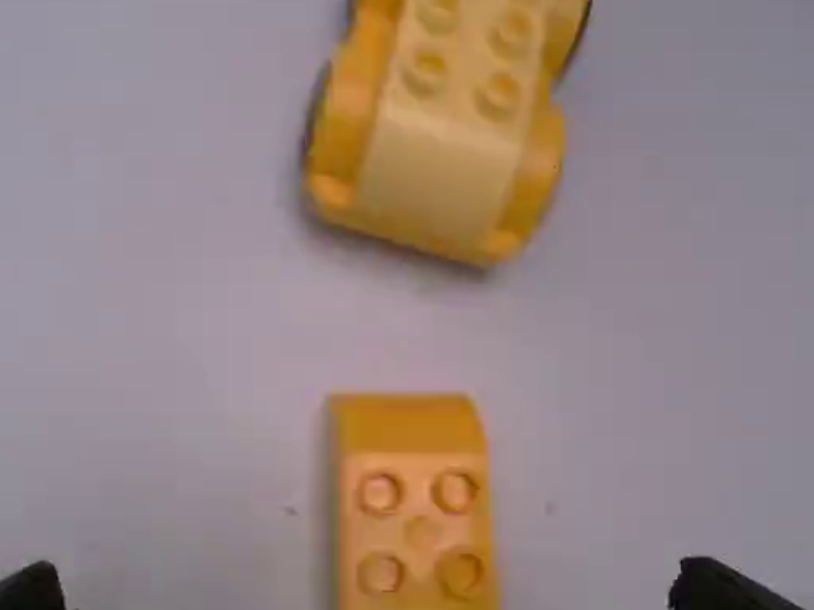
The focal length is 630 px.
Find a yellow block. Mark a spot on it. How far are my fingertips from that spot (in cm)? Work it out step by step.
Where the fingertips would meet: pixel (373, 594), depth ~ 9.5 cm
Yellow block: pixel (419, 538), depth ~ 12.8 cm
Ahead = object depth - fingertip depth = 12.8 - 9.5 = 3.3 cm
Right of the fingertips ~ 1.0 cm
Down from the fingertips ~ 0.0 cm
Straight-line distance = sqrt(ahead**2 + right**2 + down**2) = sqrt(3.3**2 + 1.0**2 + 0.0**2) = 3.4 cm
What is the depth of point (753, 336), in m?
0.177
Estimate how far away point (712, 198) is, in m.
0.187
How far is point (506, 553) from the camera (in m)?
0.150
